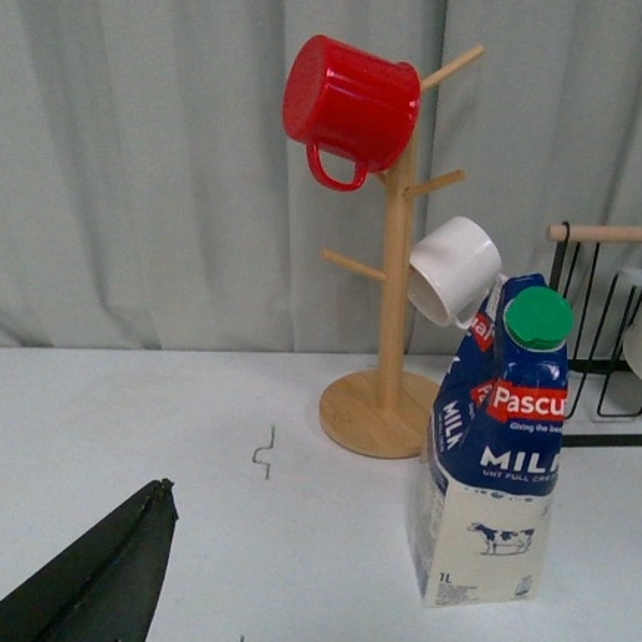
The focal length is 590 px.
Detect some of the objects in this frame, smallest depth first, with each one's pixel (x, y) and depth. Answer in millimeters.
milk carton: [479, 510]; 315 mm
red mug: [357, 105]; 358 mm
white mug: [455, 264]; 464 mm
wooden mug tree: [383, 411]; 528 mm

